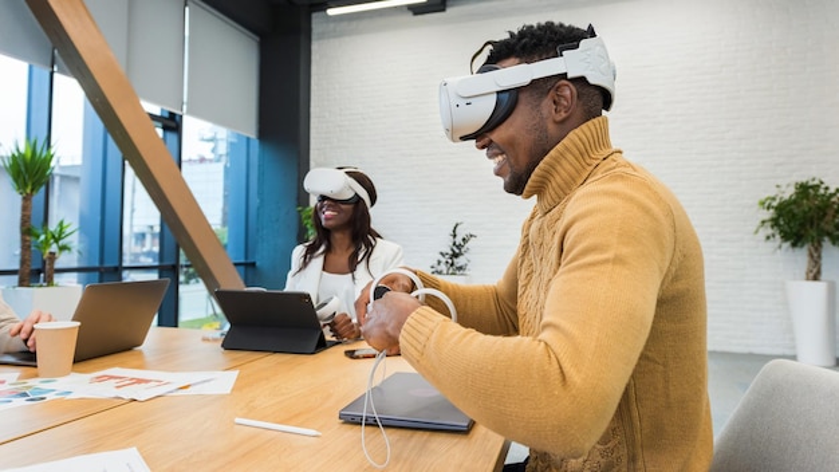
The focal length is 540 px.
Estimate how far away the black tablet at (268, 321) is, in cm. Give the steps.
Edges: (224, 335), (337, 342)
Actual span parallel to the image plane ~ 34.9 cm
Span in pixels = sqrt((337 - 224)**2 + (342 - 335)**2) = 113 px
Distance = focal length * actual span / span in pixels = 540 * 34.9 / 113 = 166.8 cm
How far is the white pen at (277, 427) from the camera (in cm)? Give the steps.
Edges: (234, 420), (321, 434)
Actual span parallel to the image plane ~ 15.9 cm
Span in pixels = sqrt((321 - 234)**2 + (434 - 420)**2) = 88 px
Distance = focal length * actual span / span in pixels = 540 * 15.9 / 88 = 97.6 cm
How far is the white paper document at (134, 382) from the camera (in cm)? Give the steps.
Edges: (86, 374), (210, 380)
Actual span parallel to the image plane ~ 29.2 cm
Span in pixels = sqrt((210 - 86)**2 + (380 - 374)**2) = 124 px
Distance = focal length * actual span / span in pixels = 540 * 29.2 / 124 = 127.2 cm
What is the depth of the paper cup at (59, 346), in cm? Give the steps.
Edges: (56, 321), (56, 377)
Actual span parallel to the image plane ~ 13.6 cm
Span in pixels = 377 - 321 = 56 px
Distance = focal length * actual span / span in pixels = 540 * 13.6 / 56 = 131.1 cm
